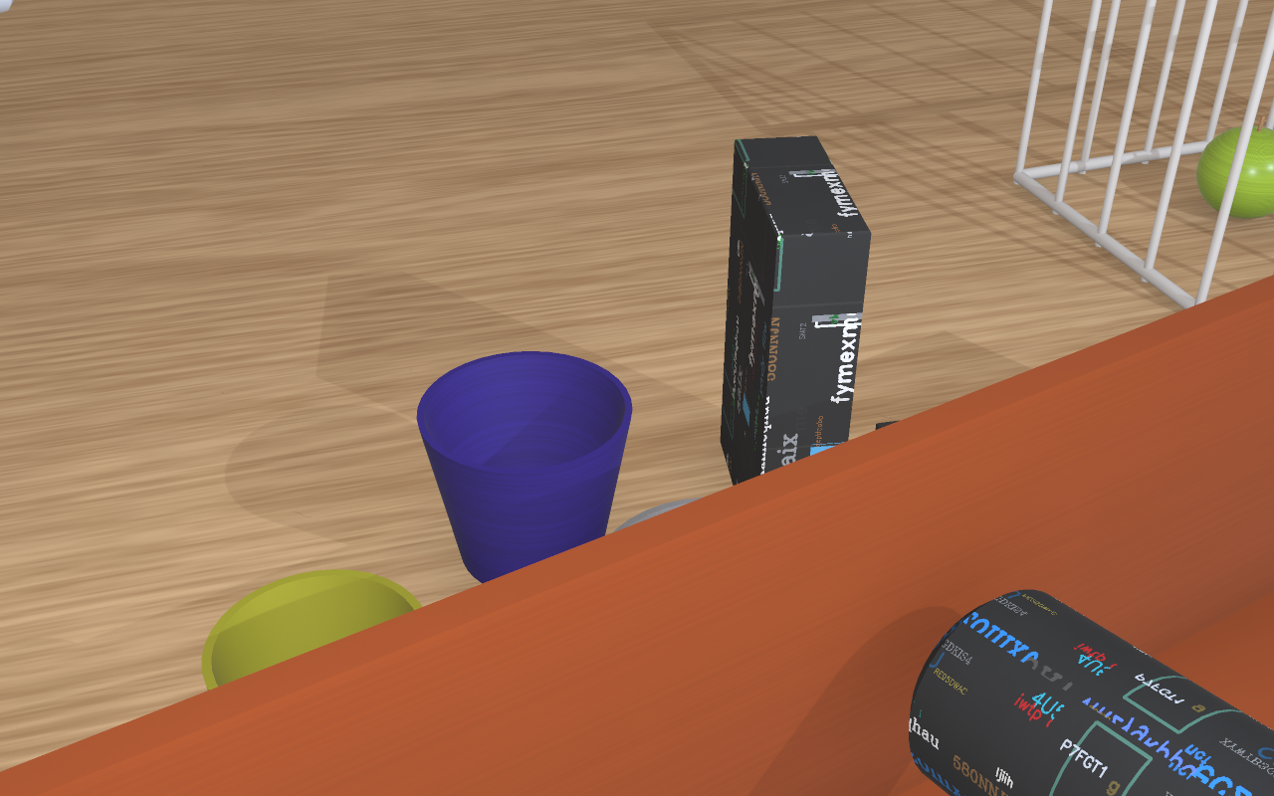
**I'm wondering how far the box at (789, 305) is from the cup at (525, 433). Give it in meters. Format: JSON**
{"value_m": 0.152}

**Can you tell how far the box at (789, 305) is from the camera in meters? Format: JSON**
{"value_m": 0.549}

**Looking at this photo, what's the depth of the spot at pixel (252, 102) in meters? Format: JSON**
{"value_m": 1.058}

